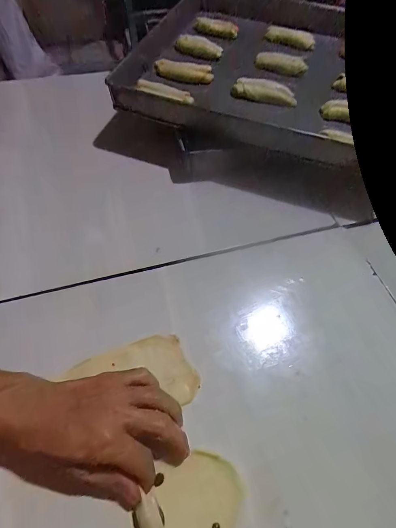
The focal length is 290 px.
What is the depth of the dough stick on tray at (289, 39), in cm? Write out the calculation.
Edge pixels: (266, 31), (315, 44)
Real size ≈ 10.5 cm
Size in pixels = sqrt((315 - 266)^2 + (44 - 31)^2) = 51 px
Distance = focal length * real size / size in pixels = 290 * 10.5 / 51 = 59.7 cm
